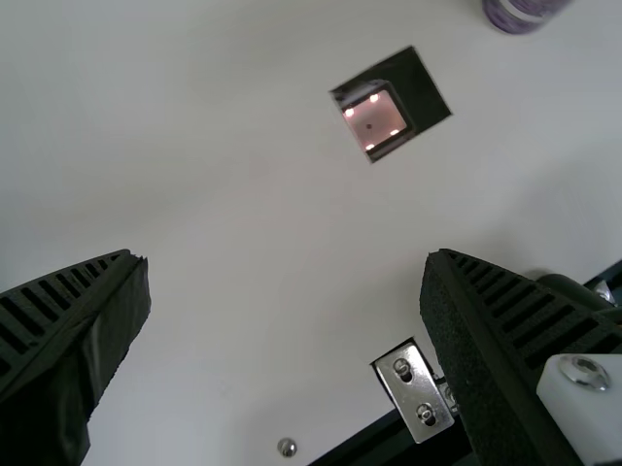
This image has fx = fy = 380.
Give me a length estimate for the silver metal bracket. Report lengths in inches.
About 2.8 inches.
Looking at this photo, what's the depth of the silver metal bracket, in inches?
About 11.2 inches.
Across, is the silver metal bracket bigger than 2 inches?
Nope.
